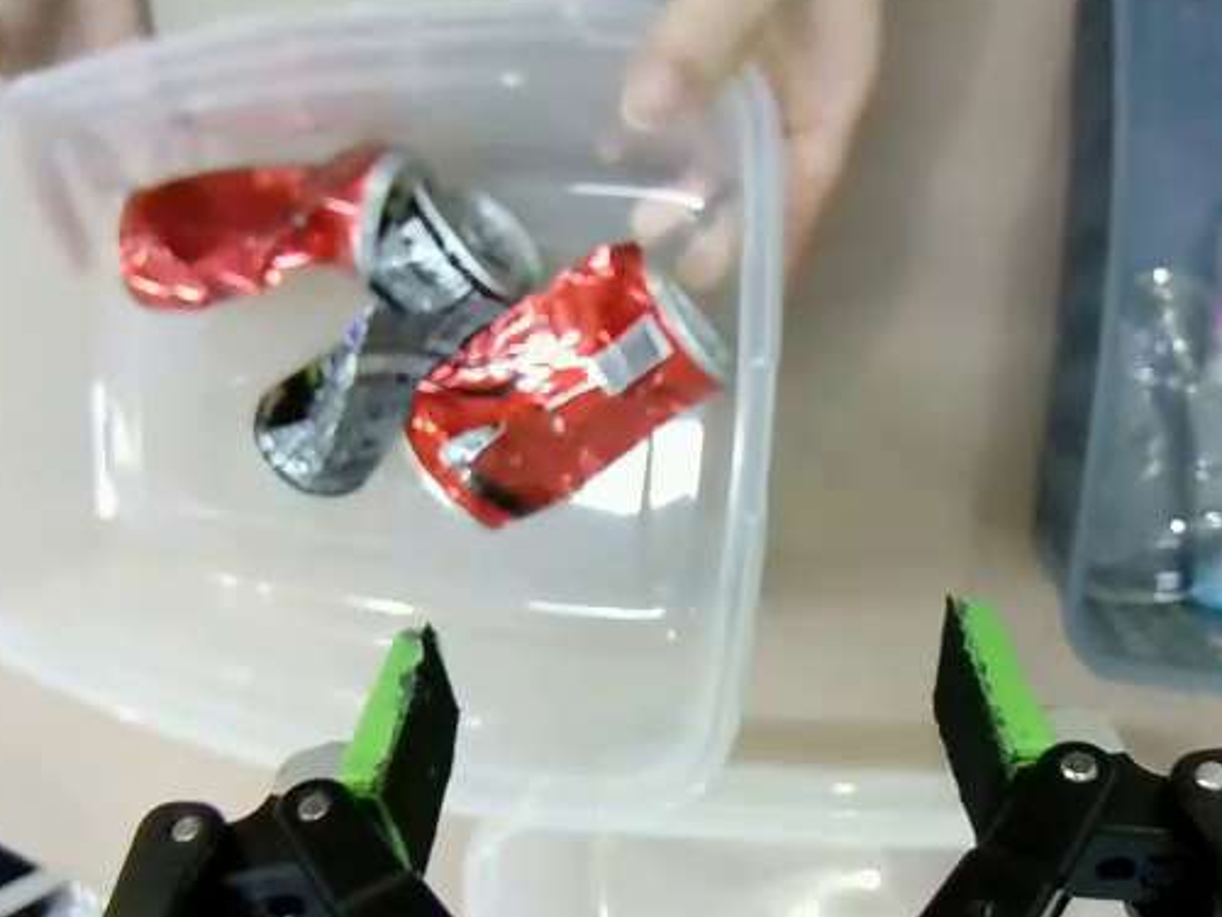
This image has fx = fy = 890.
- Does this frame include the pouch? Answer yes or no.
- No.
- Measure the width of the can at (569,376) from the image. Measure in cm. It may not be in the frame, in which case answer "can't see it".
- 5.5 cm.
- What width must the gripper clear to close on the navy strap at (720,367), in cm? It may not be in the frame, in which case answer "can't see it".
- can't see it
